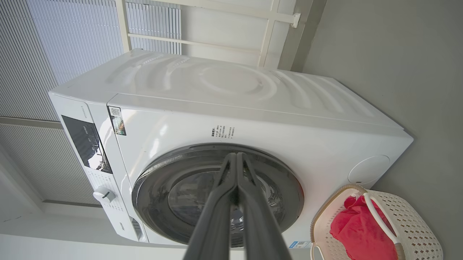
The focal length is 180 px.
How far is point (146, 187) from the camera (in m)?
0.424
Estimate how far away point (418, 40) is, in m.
0.417
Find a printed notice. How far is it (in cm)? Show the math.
Pixel: (222, 131)
Opposite edges: (211, 131), (234, 132)
Apparent span = sqrt((234 - 211)^2 + (132 - 131)^2) = 23 px
Physical span: about 4.8 cm
Depth = focal length * physical span / apparent span = 180 * 4.8 / 23 = 37.6 cm
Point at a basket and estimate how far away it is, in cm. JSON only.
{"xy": [415, 241], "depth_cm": 30.4}
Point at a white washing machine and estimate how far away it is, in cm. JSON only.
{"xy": [160, 111], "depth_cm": 34.6}
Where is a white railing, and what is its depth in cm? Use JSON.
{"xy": [272, 15], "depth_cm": 100.3}
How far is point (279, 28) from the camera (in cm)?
107.4
